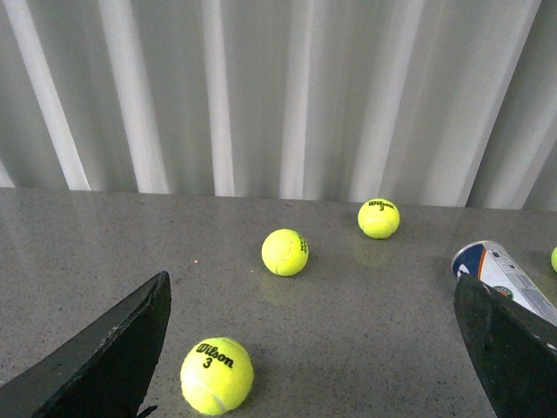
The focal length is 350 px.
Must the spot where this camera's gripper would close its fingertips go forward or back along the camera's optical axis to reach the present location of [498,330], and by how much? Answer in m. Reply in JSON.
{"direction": "back", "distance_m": 0.020}

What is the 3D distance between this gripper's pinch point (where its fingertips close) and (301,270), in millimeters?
423

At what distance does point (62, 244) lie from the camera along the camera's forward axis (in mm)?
538

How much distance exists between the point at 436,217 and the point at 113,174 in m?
0.659

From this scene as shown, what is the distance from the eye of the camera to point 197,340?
0.401 meters

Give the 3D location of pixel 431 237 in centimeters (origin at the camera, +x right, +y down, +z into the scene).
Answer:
(27.5, 4.2, 62.2)

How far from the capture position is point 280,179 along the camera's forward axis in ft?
2.284

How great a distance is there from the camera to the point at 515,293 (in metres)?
0.361

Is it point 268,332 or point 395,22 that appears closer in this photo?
point 268,332

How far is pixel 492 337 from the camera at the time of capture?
0.274 feet

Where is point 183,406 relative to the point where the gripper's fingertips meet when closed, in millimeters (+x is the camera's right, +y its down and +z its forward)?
(-101, 165, 233)

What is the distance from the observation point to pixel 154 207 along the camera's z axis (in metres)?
0.651

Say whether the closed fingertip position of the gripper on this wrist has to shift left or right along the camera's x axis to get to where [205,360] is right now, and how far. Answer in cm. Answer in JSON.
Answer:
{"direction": "left", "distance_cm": 7.4}

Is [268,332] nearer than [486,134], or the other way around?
[268,332]

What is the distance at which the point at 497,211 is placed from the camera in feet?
2.365

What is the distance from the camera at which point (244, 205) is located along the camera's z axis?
2.229ft

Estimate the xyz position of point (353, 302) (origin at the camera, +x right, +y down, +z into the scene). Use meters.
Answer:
(0.102, 0.119, 0.467)

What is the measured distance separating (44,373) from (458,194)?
29.73 inches

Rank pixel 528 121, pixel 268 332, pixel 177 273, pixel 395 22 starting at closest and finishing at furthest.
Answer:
pixel 268 332 < pixel 177 273 < pixel 395 22 < pixel 528 121

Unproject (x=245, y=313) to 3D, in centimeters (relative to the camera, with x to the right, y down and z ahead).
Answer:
(-4.1, 12.5, 44.0)

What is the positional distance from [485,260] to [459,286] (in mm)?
381

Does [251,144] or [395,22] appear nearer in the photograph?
[395,22]

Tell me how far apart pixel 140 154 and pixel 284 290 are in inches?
15.10

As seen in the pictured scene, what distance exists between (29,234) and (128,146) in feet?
0.739

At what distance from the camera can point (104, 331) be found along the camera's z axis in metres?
0.073

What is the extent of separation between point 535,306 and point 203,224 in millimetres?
477

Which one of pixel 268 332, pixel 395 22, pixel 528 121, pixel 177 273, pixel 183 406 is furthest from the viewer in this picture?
pixel 528 121
